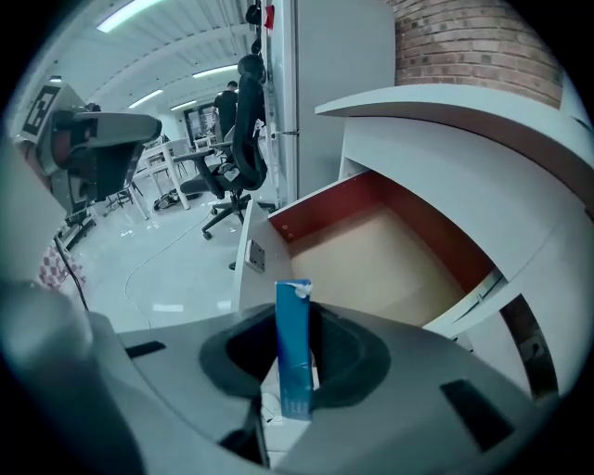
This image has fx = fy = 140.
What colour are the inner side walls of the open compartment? Reddish brown
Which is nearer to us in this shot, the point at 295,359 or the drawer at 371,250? the point at 295,359
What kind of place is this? It looks like an indoor office or lab with a shiny pale floor, desks and office chairs.
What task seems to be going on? The gripper seems to be putting a blue object into an open drawer or taking it out.
